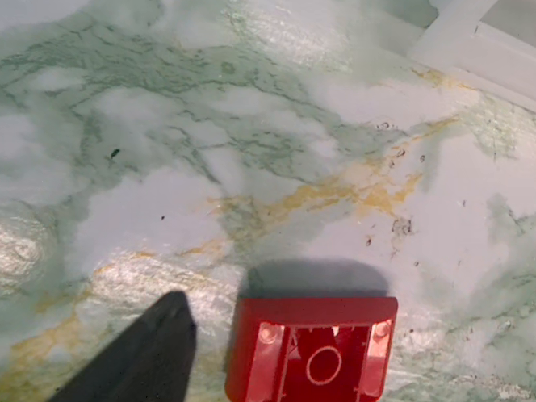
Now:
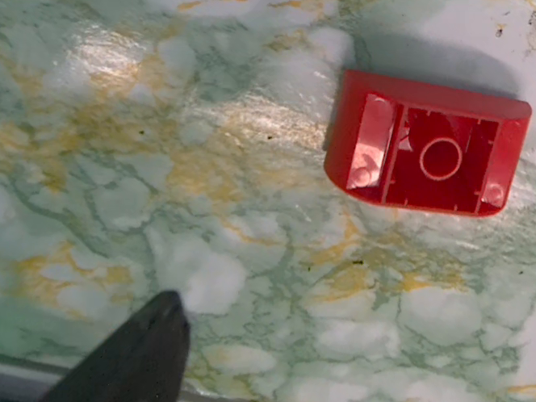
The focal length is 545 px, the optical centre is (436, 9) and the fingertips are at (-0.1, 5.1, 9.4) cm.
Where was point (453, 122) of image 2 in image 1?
[333, 330]
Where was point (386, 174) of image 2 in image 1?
[278, 389]
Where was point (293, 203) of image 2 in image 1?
out of view
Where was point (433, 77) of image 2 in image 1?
[315, 292]
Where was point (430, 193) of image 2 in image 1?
[316, 398]
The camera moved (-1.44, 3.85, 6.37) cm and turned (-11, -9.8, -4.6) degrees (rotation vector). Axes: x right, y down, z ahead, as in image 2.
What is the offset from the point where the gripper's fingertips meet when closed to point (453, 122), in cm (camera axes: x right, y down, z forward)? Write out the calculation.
Same point in image 1: (333, 330)
Lens distortion: small, but non-square pixels can throw off triangulation
Estimated depth ≈ 16.5 cm
Right of the camera ≈ 0.5 cm
Down from the camera ≈ 3.2 cm
Offset = (right, down, depth) − fingertips = (0.5, 3.2, 16.5) − (-0.1, 5.1, 9.4) = (0.6, -1.9, 7.1) cm
Between the fingers? no
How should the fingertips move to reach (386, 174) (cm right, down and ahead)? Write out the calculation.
Same point in image 1: (278, 389)
Lens distortion: small, but non-square pixels can throw off triangulation
Estimated depth ≈ 16.0 cm
Right of the camera ≈ -1.5 cm
Down from the camera ≈ 4.6 cm
Offset = (right, down, depth) − fingertips = (-1.5, 4.6, 16.0) − (-0.1, 5.1, 9.4) = (-1.4, -0.5, 6.6) cm
Between the fingers? no
